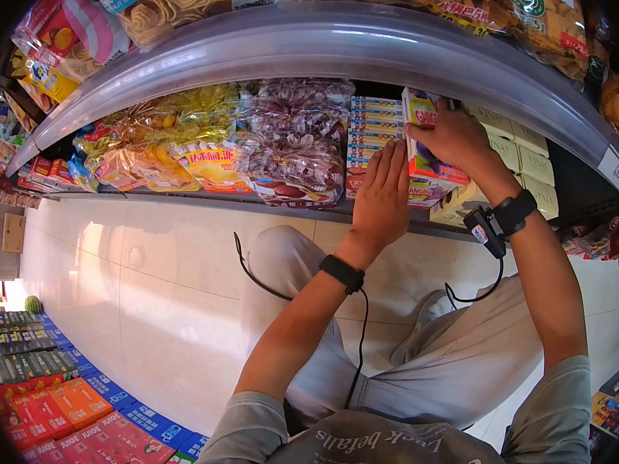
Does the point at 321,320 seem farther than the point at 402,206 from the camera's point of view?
No

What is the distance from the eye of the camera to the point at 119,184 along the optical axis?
543mm

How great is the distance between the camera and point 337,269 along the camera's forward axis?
0.994 ft

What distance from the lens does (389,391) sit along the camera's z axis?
0.301 metres

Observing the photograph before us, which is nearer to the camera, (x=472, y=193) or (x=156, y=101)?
(x=472, y=193)

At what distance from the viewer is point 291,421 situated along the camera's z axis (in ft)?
0.968

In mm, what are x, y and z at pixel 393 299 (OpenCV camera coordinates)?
(242, 194, 644)

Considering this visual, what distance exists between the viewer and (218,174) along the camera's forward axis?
44.2 centimetres

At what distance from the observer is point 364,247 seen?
12.14 inches

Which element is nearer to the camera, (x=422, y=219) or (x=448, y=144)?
(x=448, y=144)

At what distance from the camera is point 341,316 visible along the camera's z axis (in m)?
0.634

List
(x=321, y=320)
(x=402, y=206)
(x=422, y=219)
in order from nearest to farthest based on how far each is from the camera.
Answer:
(x=321, y=320) → (x=402, y=206) → (x=422, y=219)

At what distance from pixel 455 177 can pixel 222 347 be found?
0.781m

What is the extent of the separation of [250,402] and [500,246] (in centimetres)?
34.7

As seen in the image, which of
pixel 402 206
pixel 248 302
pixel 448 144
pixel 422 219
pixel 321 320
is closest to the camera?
pixel 448 144

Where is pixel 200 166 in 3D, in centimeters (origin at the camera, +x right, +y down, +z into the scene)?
(-21.4, -13.0, 42.4)

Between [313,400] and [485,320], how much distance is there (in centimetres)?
28.5

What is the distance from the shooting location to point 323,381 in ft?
1.024

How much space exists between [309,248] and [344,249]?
0.144m

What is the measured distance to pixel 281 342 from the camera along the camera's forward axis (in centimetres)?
26.6

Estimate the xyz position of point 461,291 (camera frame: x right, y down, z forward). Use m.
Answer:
(0.458, 0.176, 0.598)

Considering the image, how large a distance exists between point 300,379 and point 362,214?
26.4cm

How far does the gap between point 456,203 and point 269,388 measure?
1.298ft
